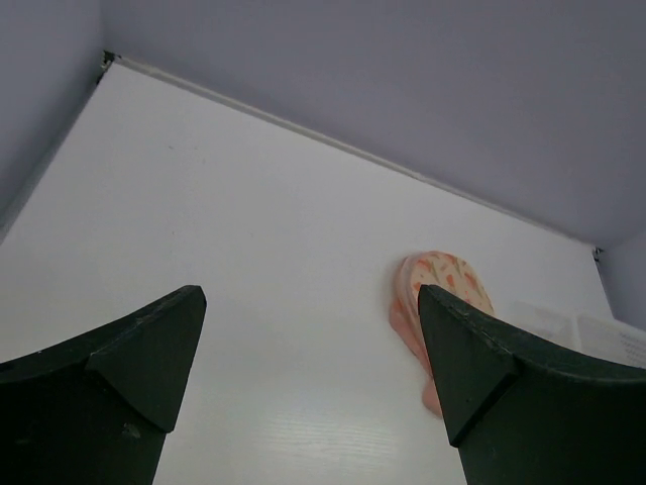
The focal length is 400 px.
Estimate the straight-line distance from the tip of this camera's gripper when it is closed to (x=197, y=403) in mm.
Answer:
373

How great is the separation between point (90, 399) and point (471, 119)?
28.74 inches

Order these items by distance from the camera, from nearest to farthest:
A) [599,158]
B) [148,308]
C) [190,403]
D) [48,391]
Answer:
1. [48,391]
2. [148,308]
3. [190,403]
4. [599,158]

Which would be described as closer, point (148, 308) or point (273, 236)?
point (148, 308)

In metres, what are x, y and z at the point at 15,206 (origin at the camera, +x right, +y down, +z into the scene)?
(-0.387, -0.052, 0.487)

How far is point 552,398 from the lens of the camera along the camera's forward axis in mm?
63

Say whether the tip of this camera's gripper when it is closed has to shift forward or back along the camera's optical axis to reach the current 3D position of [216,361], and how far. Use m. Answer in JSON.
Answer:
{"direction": "forward", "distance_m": 0.334}

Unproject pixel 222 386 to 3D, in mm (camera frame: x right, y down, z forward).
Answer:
(-124, 166, 473)

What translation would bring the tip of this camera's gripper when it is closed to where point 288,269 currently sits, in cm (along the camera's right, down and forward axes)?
(-5.0, 1.5, 43.8)

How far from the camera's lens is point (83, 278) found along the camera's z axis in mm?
466

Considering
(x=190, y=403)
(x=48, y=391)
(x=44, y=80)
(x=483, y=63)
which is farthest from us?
(x=483, y=63)

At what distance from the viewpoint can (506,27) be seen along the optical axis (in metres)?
0.552

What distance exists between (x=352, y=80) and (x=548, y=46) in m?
0.291

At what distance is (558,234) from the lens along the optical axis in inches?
36.51

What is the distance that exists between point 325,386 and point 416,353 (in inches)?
6.29

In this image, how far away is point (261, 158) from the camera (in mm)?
668

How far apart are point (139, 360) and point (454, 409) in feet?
0.281

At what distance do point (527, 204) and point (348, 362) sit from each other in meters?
0.573

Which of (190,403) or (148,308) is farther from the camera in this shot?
(190,403)

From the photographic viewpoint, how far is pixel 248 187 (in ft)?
2.061

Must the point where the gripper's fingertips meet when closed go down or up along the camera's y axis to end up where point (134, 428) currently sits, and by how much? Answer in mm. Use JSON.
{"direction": "down", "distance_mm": 28}

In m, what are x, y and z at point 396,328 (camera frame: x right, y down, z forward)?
(0.109, 0.125, 0.613)

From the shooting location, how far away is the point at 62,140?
0.553 meters

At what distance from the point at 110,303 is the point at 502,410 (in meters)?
0.483

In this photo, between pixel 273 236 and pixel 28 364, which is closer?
pixel 28 364

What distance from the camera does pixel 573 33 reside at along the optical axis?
55.0cm

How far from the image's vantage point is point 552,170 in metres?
0.772
